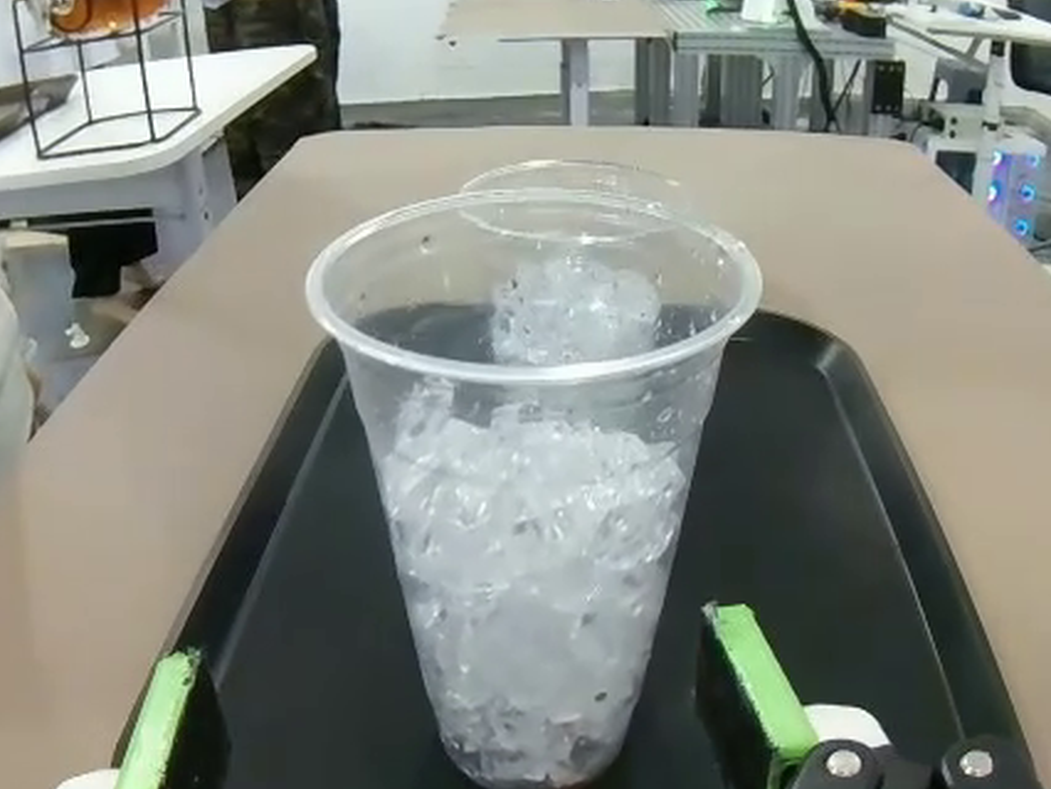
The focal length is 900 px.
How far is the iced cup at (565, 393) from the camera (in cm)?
22.3
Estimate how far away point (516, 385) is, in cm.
14.6
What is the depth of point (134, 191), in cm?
90.0
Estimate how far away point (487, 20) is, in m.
2.226
